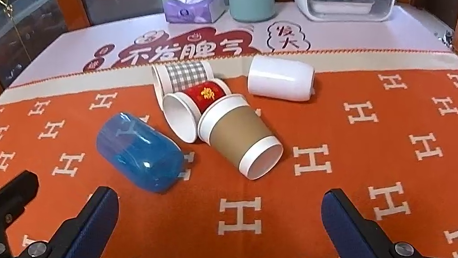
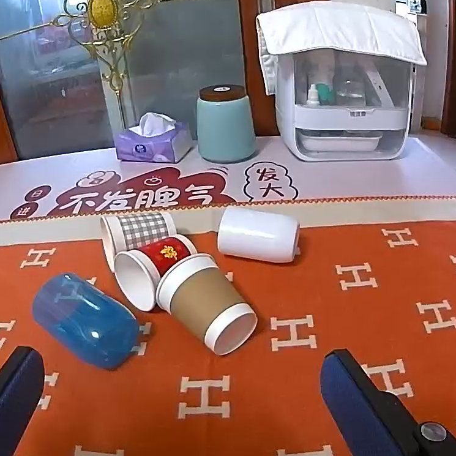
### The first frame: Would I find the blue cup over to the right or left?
left

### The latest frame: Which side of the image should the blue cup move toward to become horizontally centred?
right

